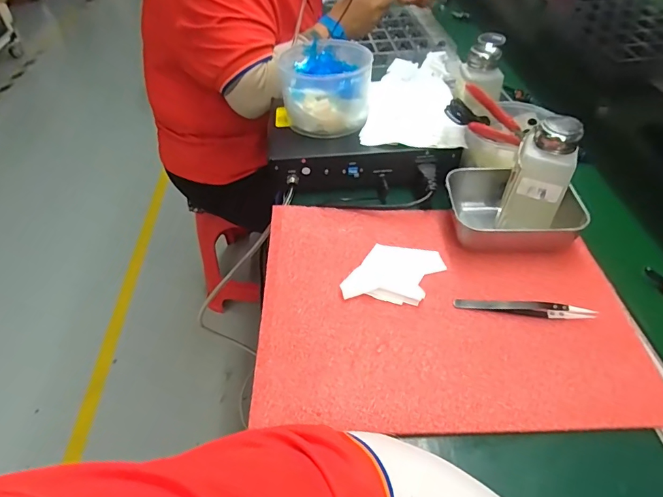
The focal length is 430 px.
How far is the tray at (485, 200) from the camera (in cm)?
48.1
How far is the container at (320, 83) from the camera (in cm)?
54.7
